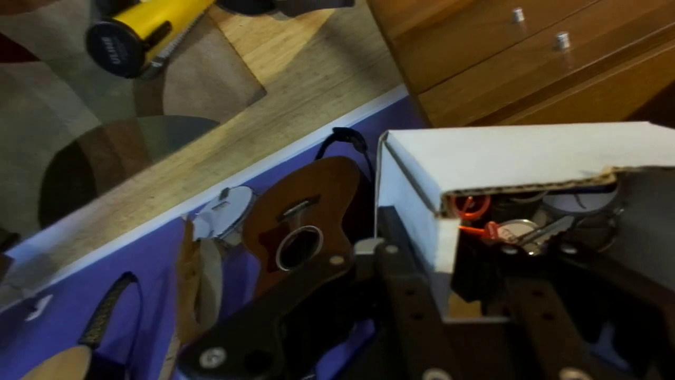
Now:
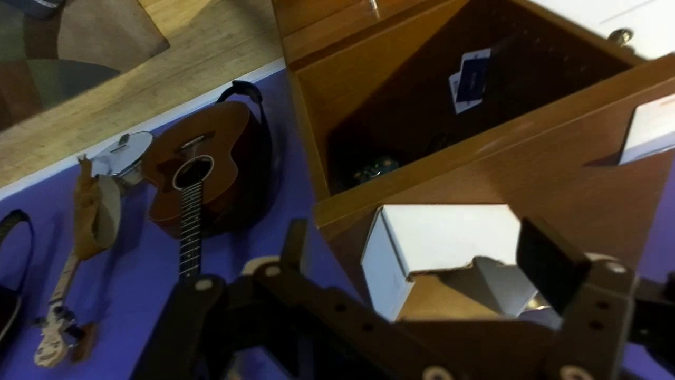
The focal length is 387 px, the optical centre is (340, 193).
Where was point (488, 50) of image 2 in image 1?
out of view
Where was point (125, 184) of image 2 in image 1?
[226, 247]
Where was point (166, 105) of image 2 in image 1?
[264, 152]
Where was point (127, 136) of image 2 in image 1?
[228, 190]
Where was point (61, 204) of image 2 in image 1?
[167, 260]
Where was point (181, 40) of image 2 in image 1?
[278, 86]
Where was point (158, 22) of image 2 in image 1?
[255, 70]
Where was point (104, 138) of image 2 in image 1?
[206, 187]
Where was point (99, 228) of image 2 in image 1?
[201, 306]
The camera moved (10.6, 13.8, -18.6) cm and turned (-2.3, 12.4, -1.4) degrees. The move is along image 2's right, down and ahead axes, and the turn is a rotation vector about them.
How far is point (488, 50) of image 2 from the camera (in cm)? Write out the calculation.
In image 1: out of view, so can't triangulate
Depth by eye ≈ 68.6 cm
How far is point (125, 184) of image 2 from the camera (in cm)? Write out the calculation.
In image 1: (226, 247)
Lens distortion: small
Without the rotation = (226, 247) rotated by (2.3, -12.4, 1.4) degrees = (127, 231)
Parallax in y = 231 − 184 = 47 px
Pixels from centre = 231 − 193 = 38 px
Depth = (focal length × move down − pixels from centre × move ahead) / parallax = (387 × 13.8 − 38 × (-18.6)) / 47 = (5340.6 − (-706.8)) / 47 = 6047.4 / 47 = 128.7 cm
